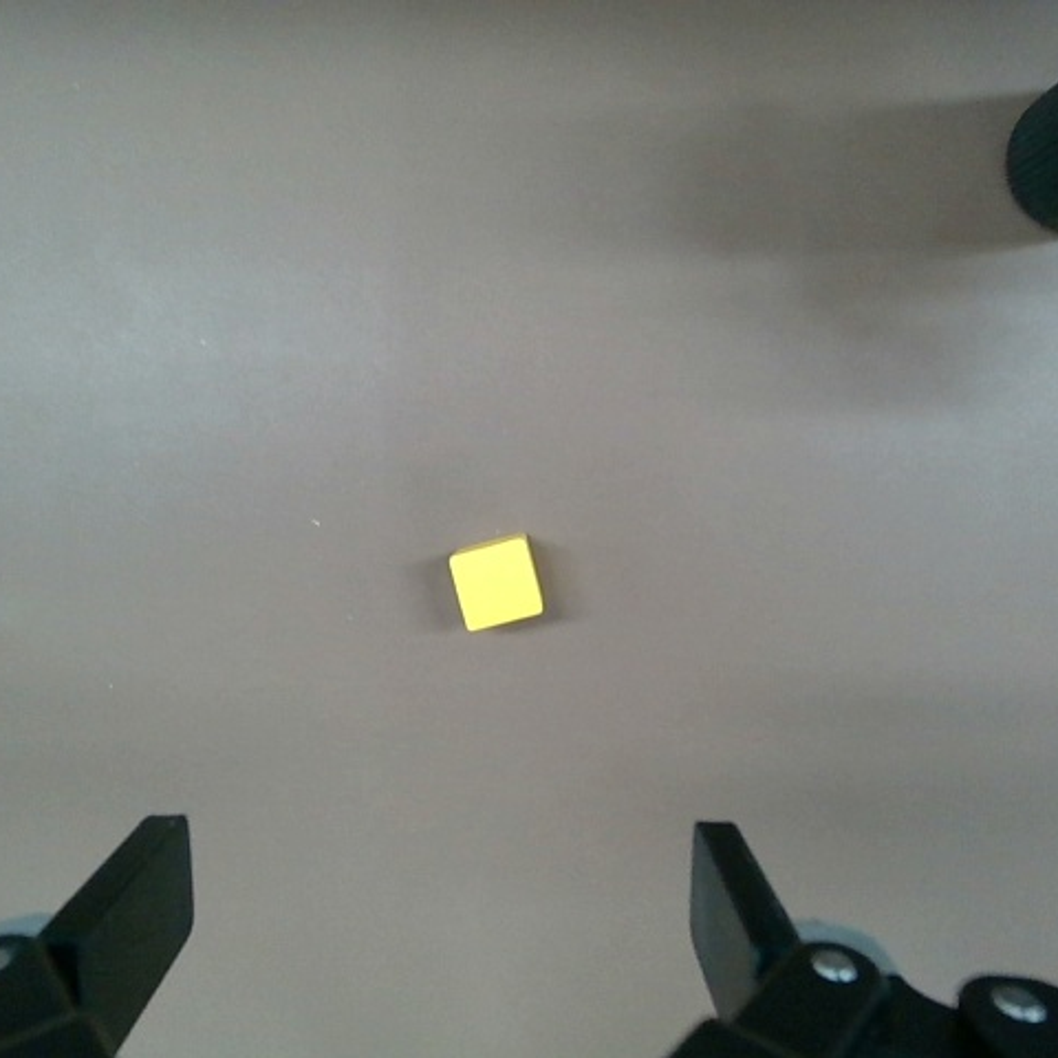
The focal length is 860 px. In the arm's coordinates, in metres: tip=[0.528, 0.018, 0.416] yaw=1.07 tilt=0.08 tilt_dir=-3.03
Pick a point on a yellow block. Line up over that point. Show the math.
Yellow block: at (497, 583)
Spot straight below the gripper: (512, 600)
Offset right in the picture ≈ -0.009 m
Offset up in the picture ≈ 0.011 m
Picture right, in the arm's axes = (cos(yaw), sin(yaw)) = (cos(1.07), sin(1.07)) = (0.480, 0.877)
Picture up, in the arm's axes = (-sin(yaw), cos(yaw)) = (-0.877, 0.480)
Move = offset right × picture right + offset up × picture up = -0.009 × (0.480, 0.877) + 0.011 × (-0.877, 0.480) = (-0.014, -0.003) m
New position = tip + move = (0.528, 0.018) + (-0.014, -0.003) = (0.514, 0.015) m
Length of the move = √((-0.014)² + (-0.003)²) = 0.014 m
Lined up before moving (within 0.02 m)? 0.014 < 0.02, so yes
